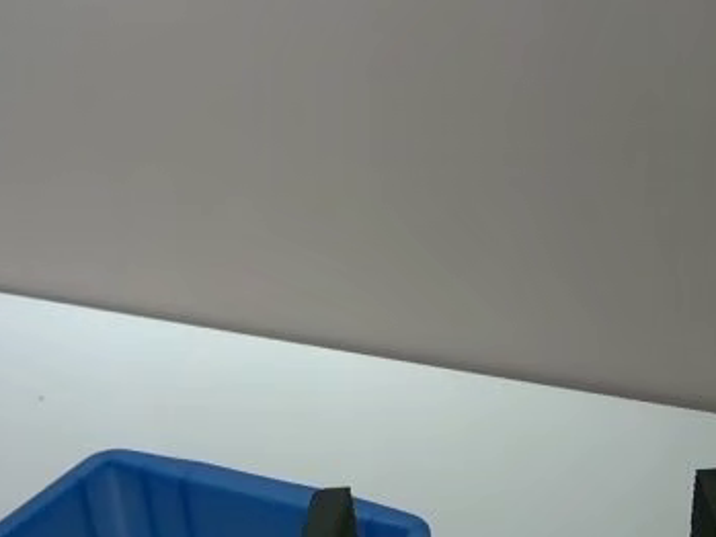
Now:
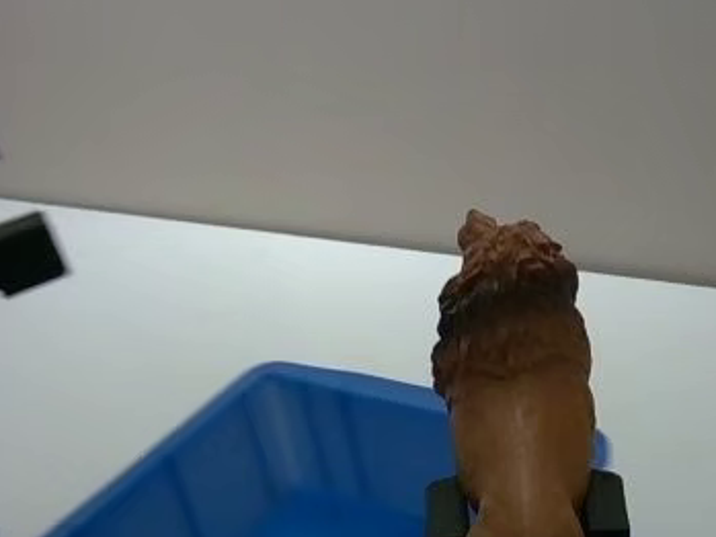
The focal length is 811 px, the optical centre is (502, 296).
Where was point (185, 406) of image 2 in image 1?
[16, 494]
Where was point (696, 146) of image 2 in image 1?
[529, 258]
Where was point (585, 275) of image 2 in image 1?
[427, 371]
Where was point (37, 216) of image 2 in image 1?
out of view
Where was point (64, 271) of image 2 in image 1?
out of view
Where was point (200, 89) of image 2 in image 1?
[55, 172]
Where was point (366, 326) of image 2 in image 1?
[211, 415]
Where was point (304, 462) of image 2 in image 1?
out of view
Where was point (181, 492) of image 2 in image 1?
out of view
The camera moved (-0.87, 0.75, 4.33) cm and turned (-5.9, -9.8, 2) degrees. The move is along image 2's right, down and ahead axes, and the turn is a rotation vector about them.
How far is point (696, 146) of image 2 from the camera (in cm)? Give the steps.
In image 1: (529, 258)
Lens distortion: small
Corrected for the turn = (529, 258) rotated by (5.9, 9.8, -2) degrees = (668, 168)
Parallax in x = 668 - 696 = -28 px
Pixels from centre = 668 - 502 = 166 px
Depth = (focal length · move right - pixels from centre · move ahead) / parallax = (811 · (-0.87) - 166 · 4.33) / (-28) = (-705.57 - 718.78) / (-28) = -1424.35 / (-28) = 50.9 cm
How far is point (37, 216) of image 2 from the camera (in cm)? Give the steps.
In image 1: out of view, so can't triangulate
Estimated depth ≈ 21.6 cm
